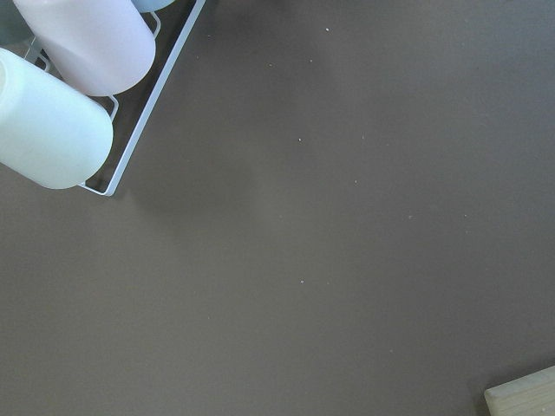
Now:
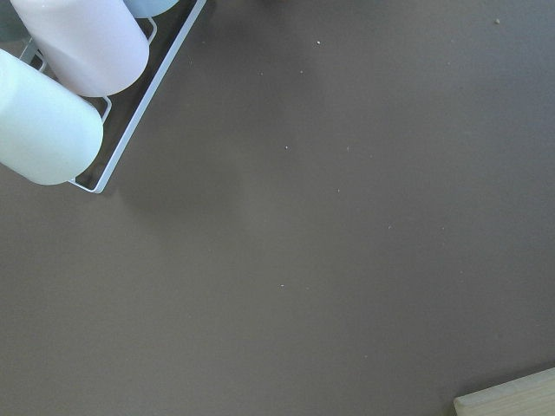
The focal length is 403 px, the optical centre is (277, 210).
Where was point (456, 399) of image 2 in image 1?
[487, 391]
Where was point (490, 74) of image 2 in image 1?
[507, 54]
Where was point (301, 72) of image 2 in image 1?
[311, 61]
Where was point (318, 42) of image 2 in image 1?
[327, 29]
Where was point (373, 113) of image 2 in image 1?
[387, 100]
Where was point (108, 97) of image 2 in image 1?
[115, 96]
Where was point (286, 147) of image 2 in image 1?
[299, 139]
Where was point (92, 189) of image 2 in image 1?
[103, 192]
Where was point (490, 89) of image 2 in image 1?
[508, 69]
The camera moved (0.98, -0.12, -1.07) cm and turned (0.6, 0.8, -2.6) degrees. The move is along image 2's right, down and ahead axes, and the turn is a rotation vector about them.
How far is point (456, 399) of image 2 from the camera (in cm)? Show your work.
Same point in image 1: (487, 391)
Lens distortion: small
Without the rotation = (487, 391) rotated by (-0.6, -0.8, 2.6) degrees = (472, 404)
Disparity in x = 472 - 456 = 16 px
Pixels from centre = 472 - 277 = 195 px
Depth = (focal length * move right - pixels from centre * move ahead) / disparity = (403 * 0.98 - 195 * (-1.07)) / 16 = (394.94 - (-208.65)) / 16 = 603.59 / 16 = 37.7 cm
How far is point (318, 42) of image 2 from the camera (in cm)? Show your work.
Same point in image 1: (327, 29)
Lens distortion: small
Without the rotation = (327, 29) rotated by (-0.6, -0.8, 2.6) degrees = (329, 37)
Disparity in x = 329 - 318 = 11 px
Pixels from centre = 329 - 277 = 52 px
Depth = (focal length * move right - pixels from centre * move ahead) / disparity = (403 * 0.98 - 52 * (-1.07)) / 11 = (394.94 - (-55.64)) / 11 = 450.58 / 11 = 41.0 cm
